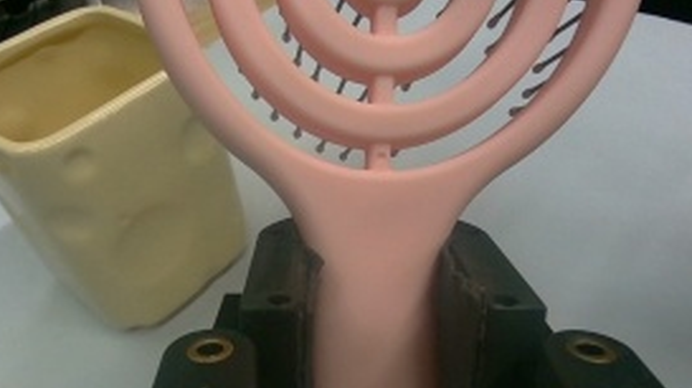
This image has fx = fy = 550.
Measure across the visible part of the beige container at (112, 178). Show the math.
Real size ≈ 13.0 cm
Edge pixels: (16, 36), (197, 290)
Apparent size = √((197 - 16)² + (290 - 36)²) = 312 px
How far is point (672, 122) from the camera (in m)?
0.319
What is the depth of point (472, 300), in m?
0.067
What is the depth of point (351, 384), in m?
0.079
